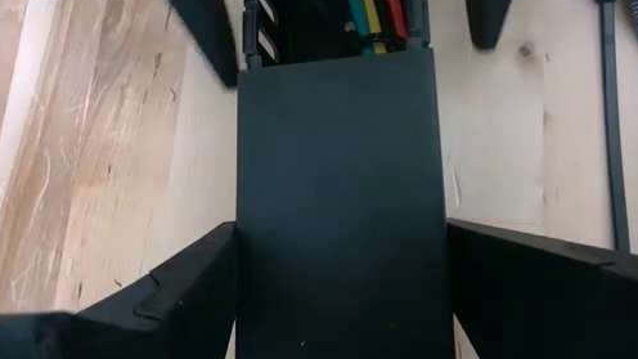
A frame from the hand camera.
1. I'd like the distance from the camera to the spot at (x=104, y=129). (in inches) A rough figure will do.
6 inches from the camera.
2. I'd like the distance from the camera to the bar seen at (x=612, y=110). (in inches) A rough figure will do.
5 inches from the camera.
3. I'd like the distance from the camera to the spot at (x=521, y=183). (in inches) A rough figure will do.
5 inches from the camera.
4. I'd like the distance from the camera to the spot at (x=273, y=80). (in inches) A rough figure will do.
4 inches from the camera.
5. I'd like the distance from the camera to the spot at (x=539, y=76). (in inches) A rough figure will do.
5 inches from the camera.
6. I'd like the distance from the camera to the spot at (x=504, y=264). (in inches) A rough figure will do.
3 inches from the camera.
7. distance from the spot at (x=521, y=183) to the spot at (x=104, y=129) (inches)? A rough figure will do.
About 6 inches.
